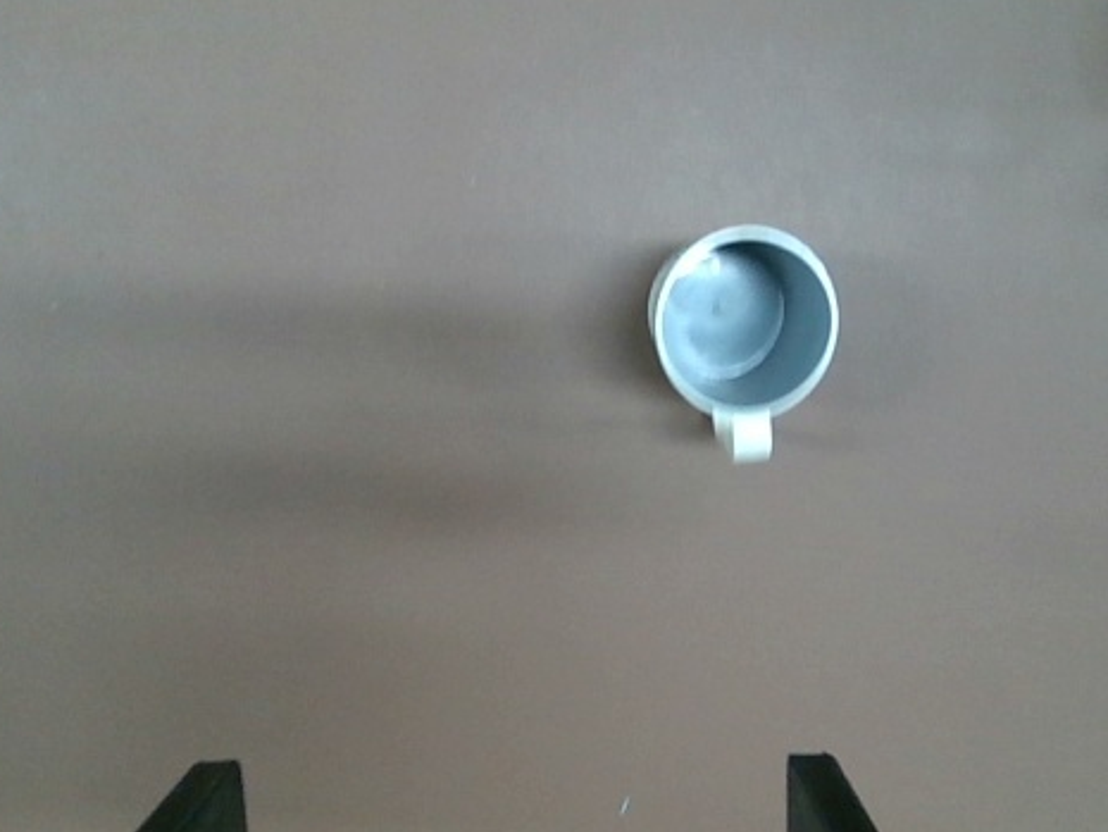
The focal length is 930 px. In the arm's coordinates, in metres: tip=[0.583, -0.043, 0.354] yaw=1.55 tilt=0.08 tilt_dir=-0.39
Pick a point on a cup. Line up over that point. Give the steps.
Cup: at (742, 301)
Spot straight below the gripper: (572, 421)
Error right in the image ~ 0.090 m
Error up in the image ~ 0.066 m
Image right, in the arm's axes = (cos(yaw), sin(yaw)) = (cos(1.55), sin(1.55)) = (0.021, 1.000)
Image up, in the arm's axes = (-sin(yaw), cos(yaw)) = (-1.000, 0.021)
Move = error right * image right + error up * image up = 0.090 * (0.021, 1.000) + 0.066 * (-1.000, 0.021) = (-0.064, 0.091) m
Target = tip + move = (0.583, -0.043) + (-0.064, 0.091) = (0.519, 0.048) m
Length of the move = sqrt((-0.064)**2 + 0.091**2) = 0.111 m
Lined up before moving (within 0.02 m)? 0.111 >= 0.02, so no
